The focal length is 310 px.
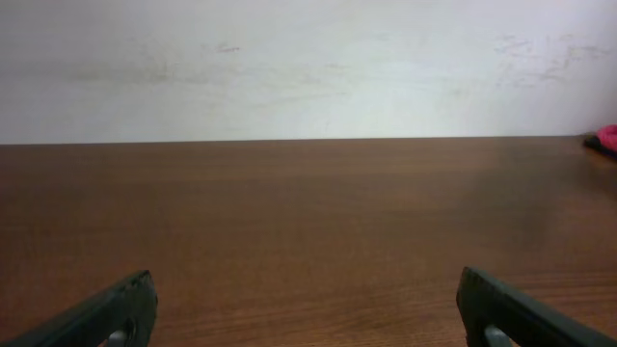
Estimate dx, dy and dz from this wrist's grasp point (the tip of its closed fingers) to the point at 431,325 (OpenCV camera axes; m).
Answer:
(0.114, 0.106, 0.194)

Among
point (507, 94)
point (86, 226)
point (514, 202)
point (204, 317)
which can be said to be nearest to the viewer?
point (204, 317)

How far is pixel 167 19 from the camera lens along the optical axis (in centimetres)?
53.2

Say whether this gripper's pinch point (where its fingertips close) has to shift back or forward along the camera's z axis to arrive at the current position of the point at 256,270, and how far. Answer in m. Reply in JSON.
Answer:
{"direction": "forward", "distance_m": 0.244}

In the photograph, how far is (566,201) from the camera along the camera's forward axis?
0.486 m

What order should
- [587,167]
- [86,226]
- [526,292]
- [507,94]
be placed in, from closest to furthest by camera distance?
[526,292], [86,226], [587,167], [507,94]

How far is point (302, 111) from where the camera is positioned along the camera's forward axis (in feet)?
2.102

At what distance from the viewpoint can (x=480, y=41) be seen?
2.046 feet

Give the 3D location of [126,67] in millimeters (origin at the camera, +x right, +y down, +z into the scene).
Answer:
(-330, -192, 559)

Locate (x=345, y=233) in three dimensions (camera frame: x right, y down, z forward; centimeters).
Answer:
(4.5, 7.5, 40.0)

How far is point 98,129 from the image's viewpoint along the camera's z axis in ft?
1.982

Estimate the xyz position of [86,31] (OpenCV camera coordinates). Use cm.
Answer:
(-37.9, -24.3, 52.4)

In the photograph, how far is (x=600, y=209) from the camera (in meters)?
0.470

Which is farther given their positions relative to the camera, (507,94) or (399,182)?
(507,94)

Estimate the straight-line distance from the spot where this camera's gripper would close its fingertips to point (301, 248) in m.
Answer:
0.283

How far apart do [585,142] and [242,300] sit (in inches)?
33.43

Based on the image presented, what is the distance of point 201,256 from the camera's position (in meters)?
0.355

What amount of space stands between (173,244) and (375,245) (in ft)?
0.797

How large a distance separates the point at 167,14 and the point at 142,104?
17.1 cm

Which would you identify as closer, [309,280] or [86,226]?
[309,280]

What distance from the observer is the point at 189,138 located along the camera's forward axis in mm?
638

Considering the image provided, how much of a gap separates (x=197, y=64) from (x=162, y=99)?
0.098 metres

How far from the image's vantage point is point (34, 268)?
33.0 cm

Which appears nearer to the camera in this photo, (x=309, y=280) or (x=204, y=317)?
(x=204, y=317)

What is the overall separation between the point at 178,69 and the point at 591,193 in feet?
2.444

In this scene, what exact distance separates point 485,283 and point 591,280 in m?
0.385

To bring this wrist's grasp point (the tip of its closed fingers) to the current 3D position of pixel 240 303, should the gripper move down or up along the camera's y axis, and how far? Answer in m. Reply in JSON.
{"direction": "down", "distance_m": 0.090}
